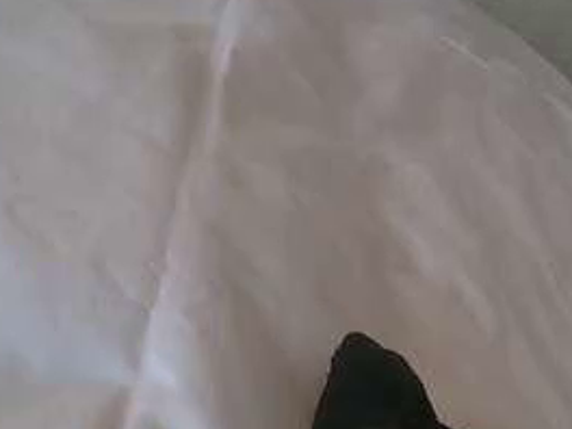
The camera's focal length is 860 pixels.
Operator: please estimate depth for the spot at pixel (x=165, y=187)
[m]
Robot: 0.292
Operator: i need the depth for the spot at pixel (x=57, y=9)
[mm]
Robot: 378
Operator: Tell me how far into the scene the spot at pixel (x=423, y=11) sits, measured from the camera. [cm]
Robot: 85.6
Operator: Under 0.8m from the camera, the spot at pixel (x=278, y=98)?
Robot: yes
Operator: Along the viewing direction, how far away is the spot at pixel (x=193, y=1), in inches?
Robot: 18.8
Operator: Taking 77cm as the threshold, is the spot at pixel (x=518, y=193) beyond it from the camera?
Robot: no
